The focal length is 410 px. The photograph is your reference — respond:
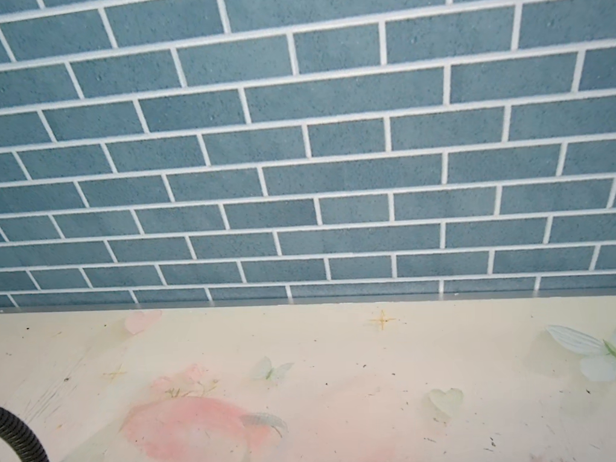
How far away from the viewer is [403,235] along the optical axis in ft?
1.70

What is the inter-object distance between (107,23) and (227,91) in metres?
0.13

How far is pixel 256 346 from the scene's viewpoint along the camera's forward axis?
1.622 ft

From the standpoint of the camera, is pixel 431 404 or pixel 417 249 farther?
pixel 417 249

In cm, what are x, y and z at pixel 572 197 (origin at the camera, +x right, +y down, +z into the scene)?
(31.0, -3.6, 45.7)

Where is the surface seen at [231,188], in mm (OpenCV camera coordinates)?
(-93, -46, 533)

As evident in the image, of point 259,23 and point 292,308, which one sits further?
point 292,308

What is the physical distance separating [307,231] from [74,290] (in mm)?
394

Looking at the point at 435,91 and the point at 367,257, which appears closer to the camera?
the point at 435,91

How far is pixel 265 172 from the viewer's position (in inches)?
20.28

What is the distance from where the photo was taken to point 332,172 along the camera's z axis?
0.50 m

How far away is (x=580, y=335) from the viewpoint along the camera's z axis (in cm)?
42.1

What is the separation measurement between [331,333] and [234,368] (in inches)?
4.76

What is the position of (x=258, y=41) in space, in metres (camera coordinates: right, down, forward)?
(-0.047, -0.176, 0.450)

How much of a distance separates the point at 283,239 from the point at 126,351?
9.56 inches

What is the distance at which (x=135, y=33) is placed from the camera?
472 millimetres

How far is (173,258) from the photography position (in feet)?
1.98

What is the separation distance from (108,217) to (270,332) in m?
0.27

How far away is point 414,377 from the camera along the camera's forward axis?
1.353 feet

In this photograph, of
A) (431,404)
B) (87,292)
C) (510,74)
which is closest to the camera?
(431,404)

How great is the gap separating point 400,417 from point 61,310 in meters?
0.54

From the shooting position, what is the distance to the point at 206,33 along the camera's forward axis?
1.501 feet

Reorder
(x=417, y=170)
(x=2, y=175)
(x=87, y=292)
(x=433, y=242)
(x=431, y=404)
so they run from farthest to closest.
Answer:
(x=87, y=292), (x=2, y=175), (x=433, y=242), (x=417, y=170), (x=431, y=404)
